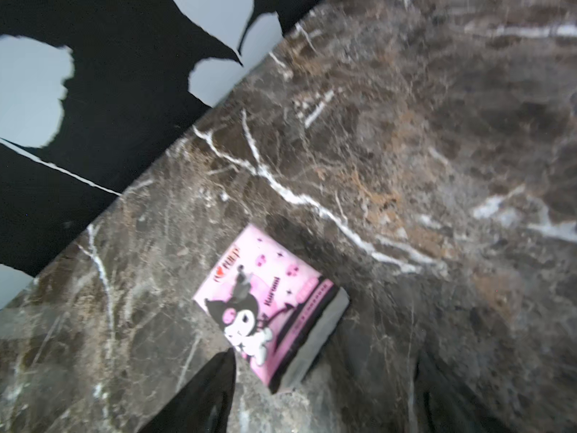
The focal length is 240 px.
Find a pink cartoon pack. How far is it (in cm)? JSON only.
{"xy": [276, 307], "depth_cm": 11.9}
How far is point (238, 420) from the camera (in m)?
0.133
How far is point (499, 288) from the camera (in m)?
0.112
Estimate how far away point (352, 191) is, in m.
0.163
